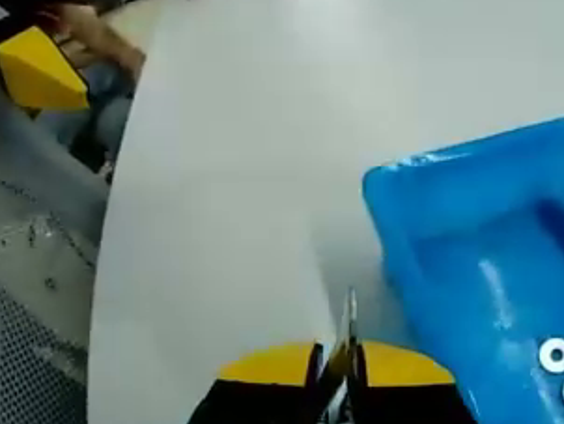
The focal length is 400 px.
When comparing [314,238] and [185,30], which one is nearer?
[314,238]

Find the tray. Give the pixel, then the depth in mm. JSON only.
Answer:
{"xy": [479, 169], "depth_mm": 166}

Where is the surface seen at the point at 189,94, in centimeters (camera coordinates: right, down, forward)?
(-9.0, -10.8, 35.7)

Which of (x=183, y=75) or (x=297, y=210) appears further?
(x=183, y=75)

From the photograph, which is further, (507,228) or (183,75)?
(183,75)

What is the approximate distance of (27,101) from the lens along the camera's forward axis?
12.9cm

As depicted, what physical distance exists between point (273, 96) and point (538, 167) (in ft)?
0.72

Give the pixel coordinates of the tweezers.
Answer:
(352,324)

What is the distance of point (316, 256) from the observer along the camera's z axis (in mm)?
207

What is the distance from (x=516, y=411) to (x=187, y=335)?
15.4 cm

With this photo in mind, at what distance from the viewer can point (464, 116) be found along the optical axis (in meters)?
0.26

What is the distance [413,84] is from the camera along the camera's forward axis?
295 mm

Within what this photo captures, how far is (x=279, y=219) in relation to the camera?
9.07 inches

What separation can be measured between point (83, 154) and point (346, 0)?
2.352 ft

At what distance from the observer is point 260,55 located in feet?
1.27

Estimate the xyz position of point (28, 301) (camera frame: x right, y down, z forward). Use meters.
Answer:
(-0.157, 0.060, 0.206)

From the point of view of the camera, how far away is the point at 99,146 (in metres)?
0.88

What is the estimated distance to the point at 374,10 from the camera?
1.379ft

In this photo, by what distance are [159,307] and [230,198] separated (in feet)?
0.27
